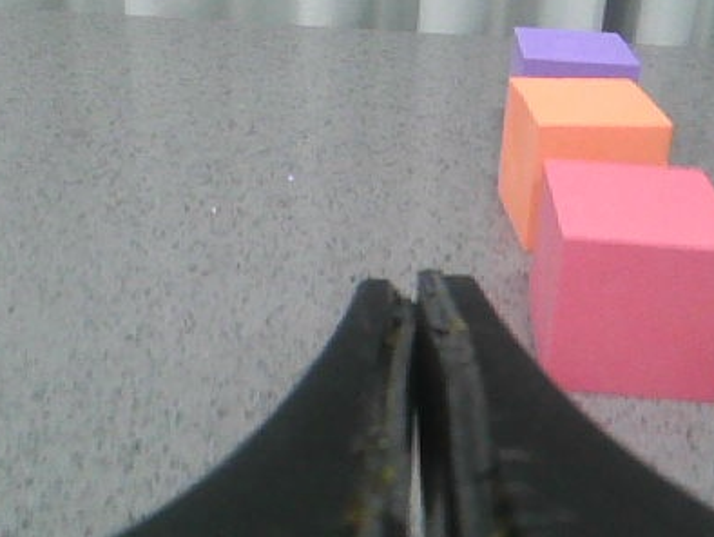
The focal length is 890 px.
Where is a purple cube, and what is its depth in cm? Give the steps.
Pixel: (546, 51)
Endpoints: (514, 51), (637, 56)
Size in pixels = √((637 - 514)² + (56 - 51)²) = 123 px
Real size ≈ 6.5 cm
Distance = focal length · real size / size in pixels = 890 · 6.5 / 123 = 47.0 cm
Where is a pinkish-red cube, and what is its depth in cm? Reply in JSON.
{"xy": [642, 251], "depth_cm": 28.6}
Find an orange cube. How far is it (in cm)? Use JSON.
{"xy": [559, 118], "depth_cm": 37.6}
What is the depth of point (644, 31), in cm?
70.2
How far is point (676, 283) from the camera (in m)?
0.290
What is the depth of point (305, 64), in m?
0.609
